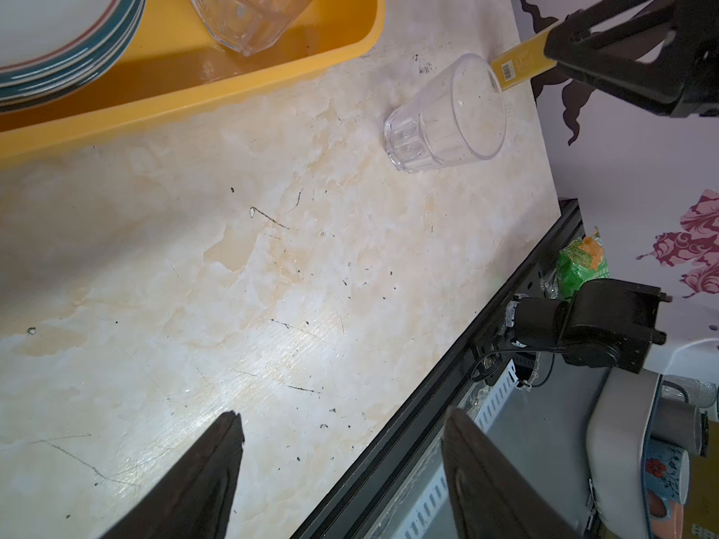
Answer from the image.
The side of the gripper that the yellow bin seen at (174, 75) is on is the left.
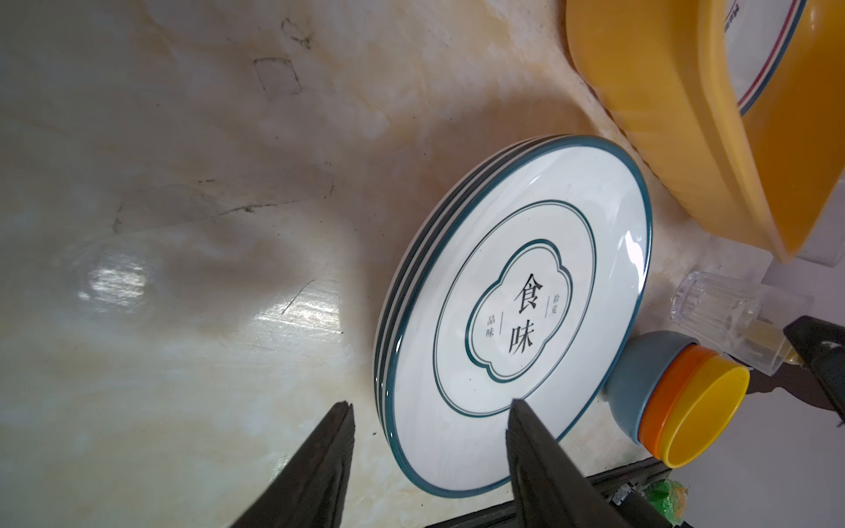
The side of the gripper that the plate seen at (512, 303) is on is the right.
